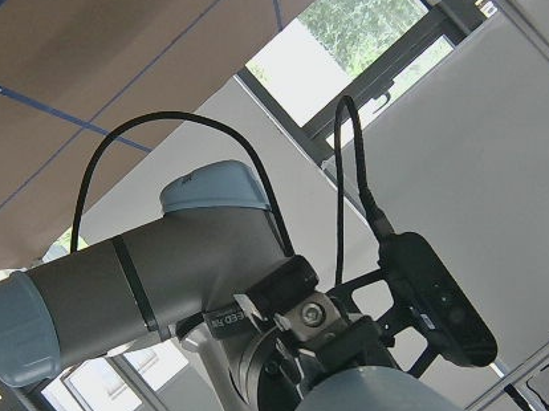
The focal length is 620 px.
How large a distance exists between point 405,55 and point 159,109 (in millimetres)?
1821

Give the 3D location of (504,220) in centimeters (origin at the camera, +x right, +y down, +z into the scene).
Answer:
(94.4, 6.5, 257.5)

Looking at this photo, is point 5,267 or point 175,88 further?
point 5,267

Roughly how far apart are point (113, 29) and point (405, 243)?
24.27 inches

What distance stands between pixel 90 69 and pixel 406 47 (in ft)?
7.08

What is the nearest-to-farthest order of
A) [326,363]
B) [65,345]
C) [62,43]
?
1. [326,363]
2. [65,345]
3. [62,43]

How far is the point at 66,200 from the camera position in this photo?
125.4cm

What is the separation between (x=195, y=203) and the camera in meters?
0.43

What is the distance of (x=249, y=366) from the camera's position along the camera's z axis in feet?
1.13

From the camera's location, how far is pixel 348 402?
0.18 m

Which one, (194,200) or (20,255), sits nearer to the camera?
(194,200)

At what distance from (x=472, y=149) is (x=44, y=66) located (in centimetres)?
214.3

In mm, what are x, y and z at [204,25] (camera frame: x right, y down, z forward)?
(-117, -300, 1053)

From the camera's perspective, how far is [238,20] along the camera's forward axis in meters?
1.15

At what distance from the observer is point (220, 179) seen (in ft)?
1.42

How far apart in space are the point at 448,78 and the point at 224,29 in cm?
171.7

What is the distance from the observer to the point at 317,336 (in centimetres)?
25.5

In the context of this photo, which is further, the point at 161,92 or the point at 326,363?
the point at 161,92

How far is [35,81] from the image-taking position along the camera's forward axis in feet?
2.56

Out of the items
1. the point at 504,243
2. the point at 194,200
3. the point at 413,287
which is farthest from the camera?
the point at 504,243

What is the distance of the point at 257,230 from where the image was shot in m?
0.43

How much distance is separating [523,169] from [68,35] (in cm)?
222.5

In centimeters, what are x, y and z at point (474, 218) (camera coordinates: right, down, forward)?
(82.3, 5.4, 258.5)
